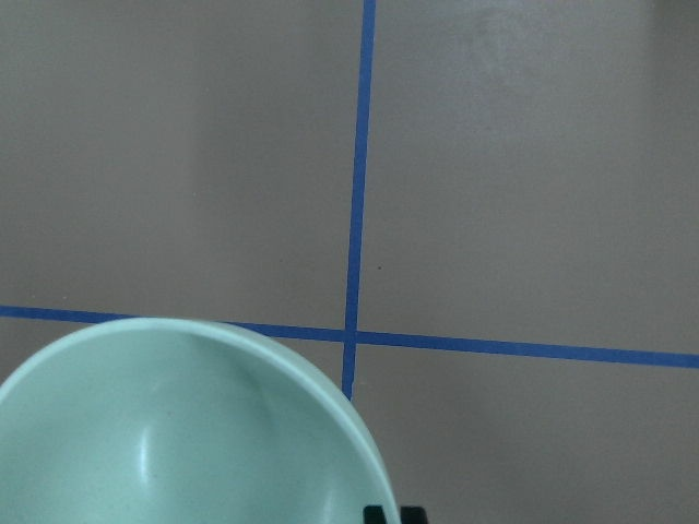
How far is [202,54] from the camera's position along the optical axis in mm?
435

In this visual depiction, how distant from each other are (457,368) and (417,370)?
31mm

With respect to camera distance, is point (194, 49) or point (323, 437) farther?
point (194, 49)

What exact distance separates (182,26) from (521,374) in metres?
0.407

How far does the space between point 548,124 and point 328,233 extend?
19.2 centimetres

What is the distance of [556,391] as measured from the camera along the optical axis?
1.271 feet

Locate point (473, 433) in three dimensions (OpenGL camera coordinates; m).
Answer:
(0.098, -0.137, -0.398)

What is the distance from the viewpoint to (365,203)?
412mm

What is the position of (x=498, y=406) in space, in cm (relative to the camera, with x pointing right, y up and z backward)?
(11.7, -11.5, -39.5)

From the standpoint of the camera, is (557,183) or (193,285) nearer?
(557,183)

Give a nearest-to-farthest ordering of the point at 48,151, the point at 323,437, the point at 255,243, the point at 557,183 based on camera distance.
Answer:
the point at 323,437, the point at 557,183, the point at 255,243, the point at 48,151

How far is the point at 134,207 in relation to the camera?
44.5 centimetres

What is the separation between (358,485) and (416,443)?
0.237m

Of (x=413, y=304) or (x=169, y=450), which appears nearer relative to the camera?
(x=169, y=450)

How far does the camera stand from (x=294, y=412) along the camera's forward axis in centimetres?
19.0

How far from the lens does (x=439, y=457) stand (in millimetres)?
402

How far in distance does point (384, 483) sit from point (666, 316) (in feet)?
1.023

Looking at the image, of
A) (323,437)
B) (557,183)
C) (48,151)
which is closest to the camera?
(323,437)

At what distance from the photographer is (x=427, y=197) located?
15.89 inches

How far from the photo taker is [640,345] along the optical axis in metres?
0.378

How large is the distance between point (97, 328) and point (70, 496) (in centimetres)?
6.2

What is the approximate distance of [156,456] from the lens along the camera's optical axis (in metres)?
0.191

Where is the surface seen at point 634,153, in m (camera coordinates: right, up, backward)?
(0.214, 0.081, -0.378)
